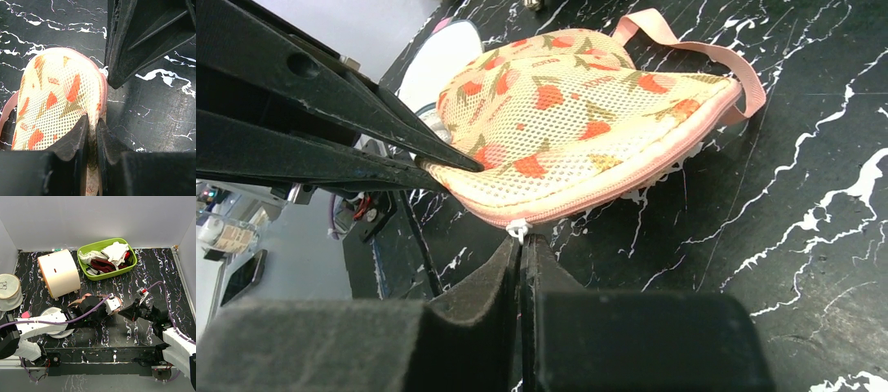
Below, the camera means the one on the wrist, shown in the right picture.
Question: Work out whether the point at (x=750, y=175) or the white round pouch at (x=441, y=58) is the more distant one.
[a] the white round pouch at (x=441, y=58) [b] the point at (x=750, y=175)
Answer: [a]

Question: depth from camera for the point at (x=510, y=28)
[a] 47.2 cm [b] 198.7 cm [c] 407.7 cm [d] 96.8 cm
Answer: [a]

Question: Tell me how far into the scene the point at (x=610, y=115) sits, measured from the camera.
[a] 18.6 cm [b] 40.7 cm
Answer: [a]

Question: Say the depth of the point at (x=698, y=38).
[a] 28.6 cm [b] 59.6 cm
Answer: [a]

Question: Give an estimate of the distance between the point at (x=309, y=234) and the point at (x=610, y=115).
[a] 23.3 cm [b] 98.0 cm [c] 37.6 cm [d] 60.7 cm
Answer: [d]

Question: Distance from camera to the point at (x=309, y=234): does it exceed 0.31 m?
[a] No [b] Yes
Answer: [b]

